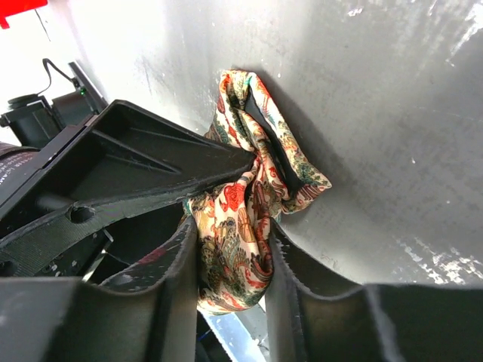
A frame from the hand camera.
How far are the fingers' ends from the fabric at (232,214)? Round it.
3 centimetres.
